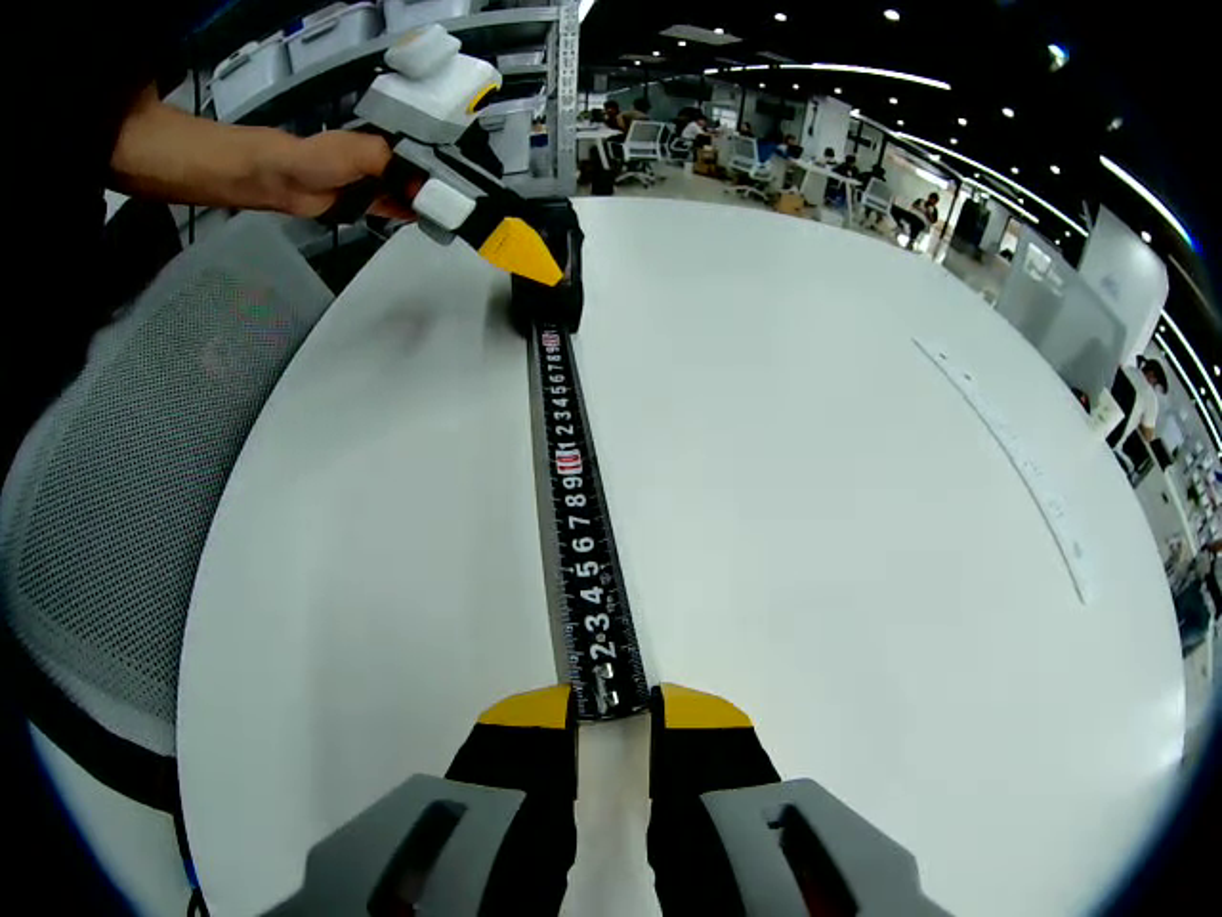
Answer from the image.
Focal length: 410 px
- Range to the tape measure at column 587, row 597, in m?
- 0.136 meters
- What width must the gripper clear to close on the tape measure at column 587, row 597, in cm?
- 2.7 centimeters
